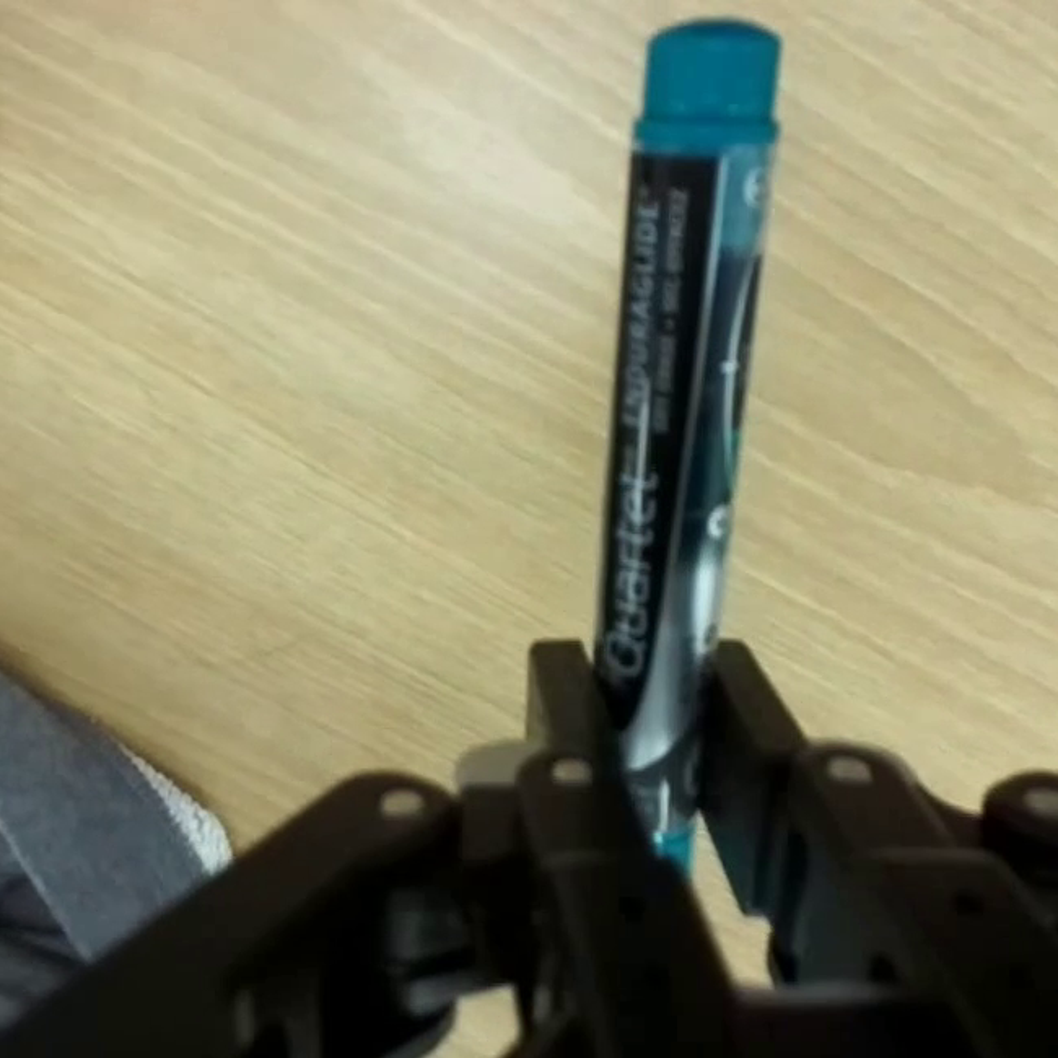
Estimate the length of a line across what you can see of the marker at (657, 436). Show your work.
Physical size ≈ 1.4 cm
Endpoints: (613, 431), (736, 446)
Size in the image = √((736 − 613)² + (446 − 431)²) = 124 px
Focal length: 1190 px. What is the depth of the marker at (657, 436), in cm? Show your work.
Depth = focal length × physical size ÷ size in the image = 1190 × 1.4 ÷ 124 = 13.4 cm
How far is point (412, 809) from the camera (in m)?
0.12
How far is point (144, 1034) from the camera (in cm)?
8.9
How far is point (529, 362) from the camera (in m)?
0.31
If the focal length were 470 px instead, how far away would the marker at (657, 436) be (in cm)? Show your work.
Depth = focal length × physical size ÷ size in the image = 470 × 1.4 ÷ 124 = 5.3 cm
